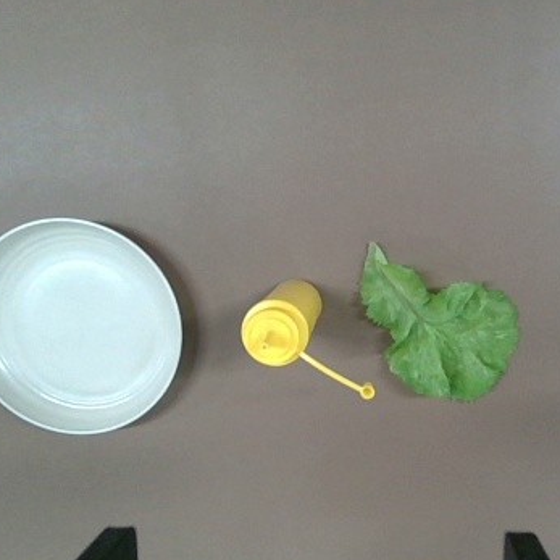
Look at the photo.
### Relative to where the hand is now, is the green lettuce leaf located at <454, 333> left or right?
right

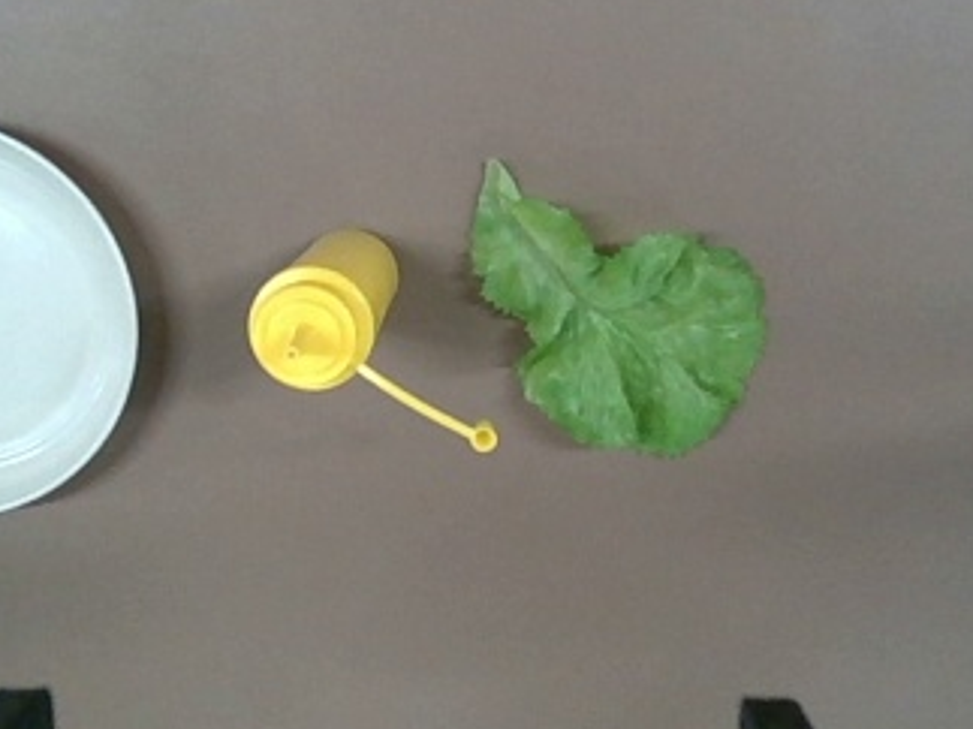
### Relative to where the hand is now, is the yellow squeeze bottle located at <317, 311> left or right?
left

